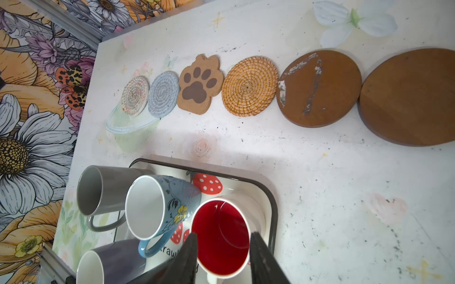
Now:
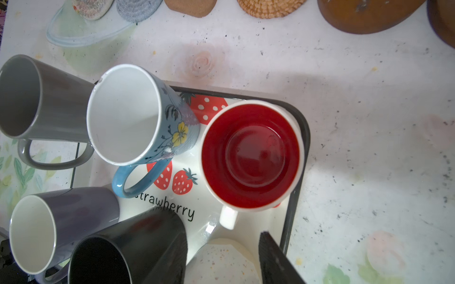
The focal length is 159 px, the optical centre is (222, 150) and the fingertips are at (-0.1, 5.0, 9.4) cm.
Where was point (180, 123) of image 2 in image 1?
[179, 208]
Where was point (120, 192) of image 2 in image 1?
[143, 254]
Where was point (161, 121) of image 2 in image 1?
[165, 213]
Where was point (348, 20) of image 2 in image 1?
[298, 120]
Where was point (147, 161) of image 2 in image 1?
[158, 235]
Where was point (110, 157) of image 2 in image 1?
[137, 233]
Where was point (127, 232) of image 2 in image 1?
[150, 281]
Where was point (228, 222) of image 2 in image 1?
[213, 281]
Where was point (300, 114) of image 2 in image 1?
[269, 191]
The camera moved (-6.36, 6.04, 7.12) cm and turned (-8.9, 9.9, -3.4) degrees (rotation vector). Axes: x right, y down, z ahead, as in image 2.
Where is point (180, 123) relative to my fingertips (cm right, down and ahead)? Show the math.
Match in image 1: (179, 208)
Lens distortion: small, but non-square pixels can throw off triangulation
Depth by eye ≈ 14.9 cm
Right of the camera ≈ -4.0 cm
Down from the camera ≈ -2.3 cm
From the fingertips = (right, down, depth) − fingertips = (-4.0, -2.3, 14.9) − (-0.1, 5.0, 9.4) = (-3.9, -7.3, 5.5) cm
If I closed now, would that point be between the fingertips? no
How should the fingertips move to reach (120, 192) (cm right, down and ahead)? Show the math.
Match in image 1: (143, 254)
Lens distortion: small, but non-square pixels can throw off triangulation
Depth by eye ≈ 15.7 cm
Right of the camera ≈ -10.1 cm
Down from the camera ≈ 3.9 cm
From the fingertips = (right, down, depth) − fingertips = (-10.1, 3.9, 15.7) − (-0.1, 5.0, 9.4) = (-10.0, -1.1, 6.3) cm
If I closed now, would that point be between the fingertips? no
